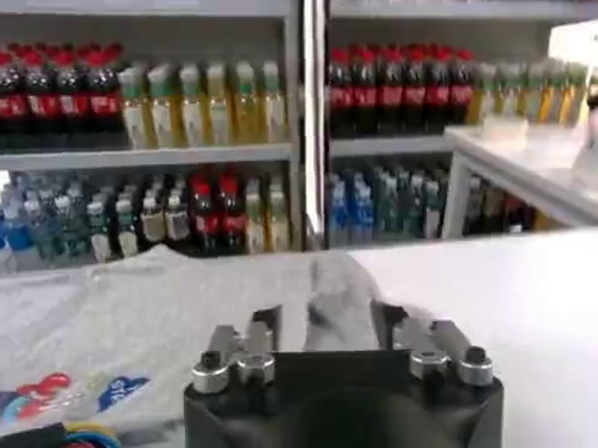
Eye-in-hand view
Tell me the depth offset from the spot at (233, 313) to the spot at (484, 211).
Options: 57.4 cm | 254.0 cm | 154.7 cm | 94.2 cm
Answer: 94.2 cm
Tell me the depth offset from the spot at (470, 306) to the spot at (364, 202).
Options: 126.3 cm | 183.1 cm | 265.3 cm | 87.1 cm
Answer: 87.1 cm
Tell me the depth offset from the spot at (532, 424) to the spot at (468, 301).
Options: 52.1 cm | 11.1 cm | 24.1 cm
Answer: 11.1 cm
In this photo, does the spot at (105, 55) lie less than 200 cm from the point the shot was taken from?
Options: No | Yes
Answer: Yes
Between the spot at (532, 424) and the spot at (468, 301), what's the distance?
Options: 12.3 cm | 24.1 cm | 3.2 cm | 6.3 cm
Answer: 12.3 cm
